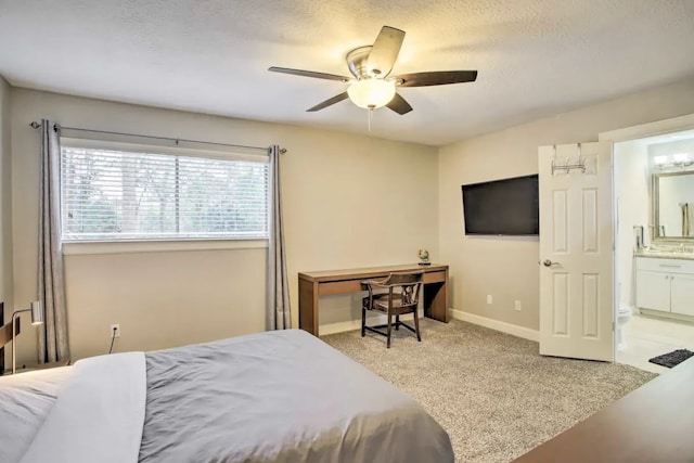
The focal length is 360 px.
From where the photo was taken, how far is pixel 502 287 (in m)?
4.38

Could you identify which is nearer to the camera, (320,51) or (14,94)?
(320,51)

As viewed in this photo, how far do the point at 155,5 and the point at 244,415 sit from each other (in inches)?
79.4

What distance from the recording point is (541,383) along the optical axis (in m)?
2.90

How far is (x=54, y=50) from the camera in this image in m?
2.35

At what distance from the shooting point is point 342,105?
11.3 ft

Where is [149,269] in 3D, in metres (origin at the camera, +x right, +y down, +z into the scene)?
(-1.86, 0.36, 3.43)

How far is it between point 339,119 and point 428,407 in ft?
9.36

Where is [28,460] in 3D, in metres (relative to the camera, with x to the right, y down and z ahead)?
(-0.89, 0.64, 1.02)

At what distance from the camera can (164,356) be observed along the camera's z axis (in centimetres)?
195

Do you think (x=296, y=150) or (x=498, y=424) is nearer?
(x=498, y=424)

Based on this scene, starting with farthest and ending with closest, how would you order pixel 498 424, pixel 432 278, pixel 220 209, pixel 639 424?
pixel 432 278, pixel 220 209, pixel 498 424, pixel 639 424

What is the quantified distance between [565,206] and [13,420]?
4023 mm

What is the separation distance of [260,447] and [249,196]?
305cm

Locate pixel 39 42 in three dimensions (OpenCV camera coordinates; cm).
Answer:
(-190, -117, 225)

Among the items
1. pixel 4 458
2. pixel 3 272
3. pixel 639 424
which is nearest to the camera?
pixel 639 424

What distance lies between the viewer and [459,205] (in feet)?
16.2

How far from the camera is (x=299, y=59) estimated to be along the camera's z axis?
2.49 metres

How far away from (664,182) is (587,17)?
4240mm

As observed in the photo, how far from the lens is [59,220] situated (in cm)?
303

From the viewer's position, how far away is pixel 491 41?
227cm

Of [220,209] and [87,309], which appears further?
[220,209]

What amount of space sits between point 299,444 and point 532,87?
3.11 m
